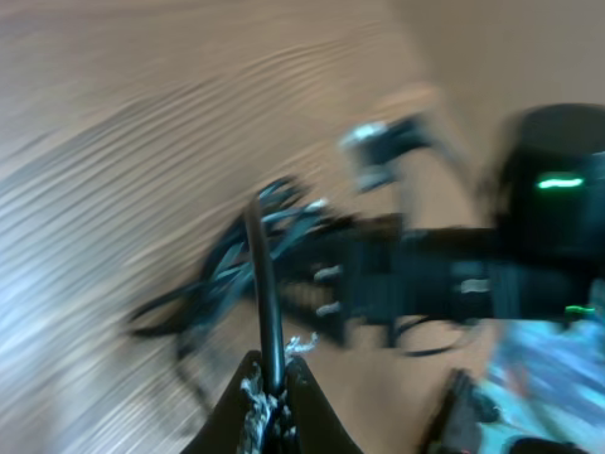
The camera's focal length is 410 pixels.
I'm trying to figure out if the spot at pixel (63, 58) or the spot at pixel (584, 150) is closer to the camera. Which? The spot at pixel (584, 150).
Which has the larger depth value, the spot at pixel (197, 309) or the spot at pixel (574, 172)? The spot at pixel (197, 309).
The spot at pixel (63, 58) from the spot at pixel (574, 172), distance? 374 mm.
